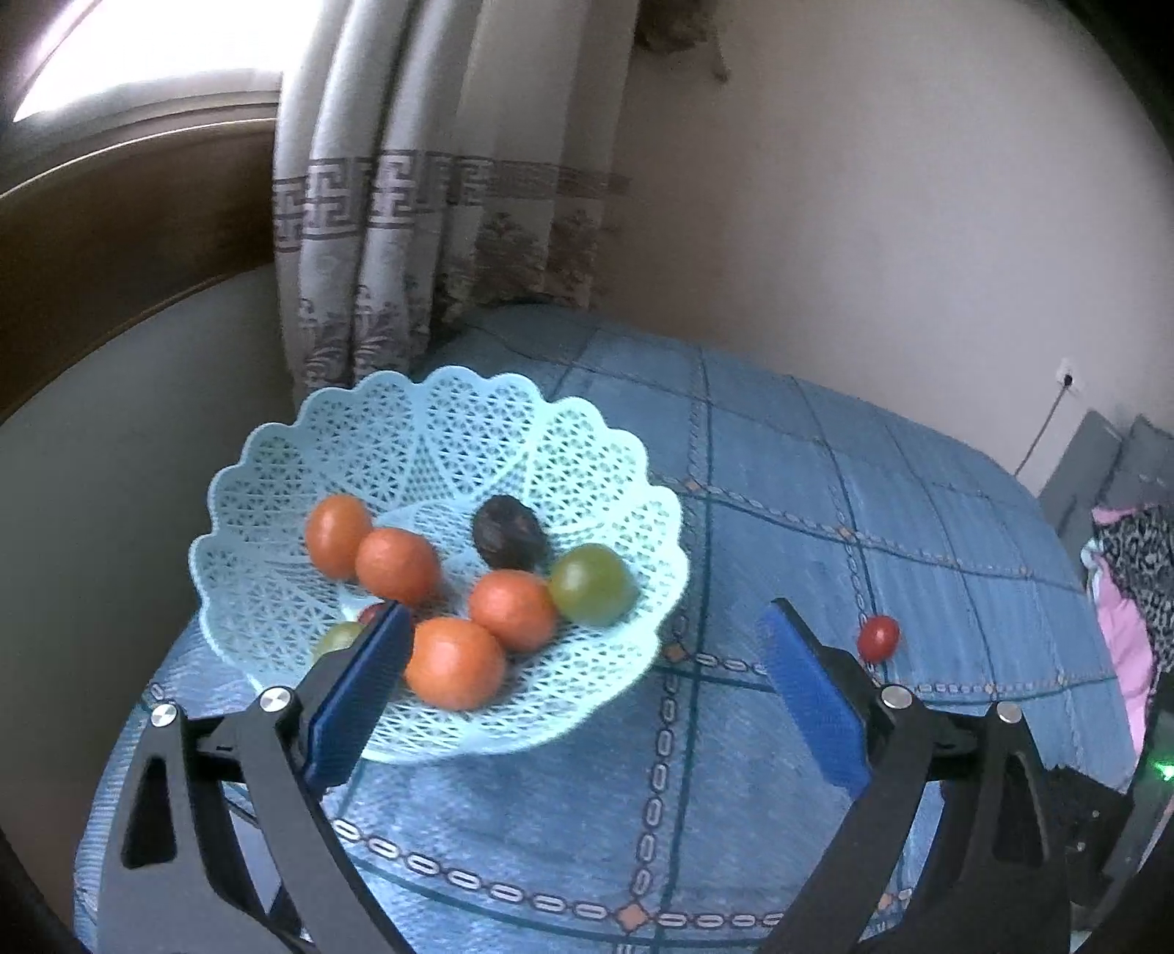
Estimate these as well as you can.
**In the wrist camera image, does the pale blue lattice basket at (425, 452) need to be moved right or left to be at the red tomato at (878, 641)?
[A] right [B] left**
A

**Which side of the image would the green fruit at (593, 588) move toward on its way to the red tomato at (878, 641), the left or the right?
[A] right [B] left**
A

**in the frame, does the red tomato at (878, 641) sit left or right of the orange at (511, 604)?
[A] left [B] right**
B

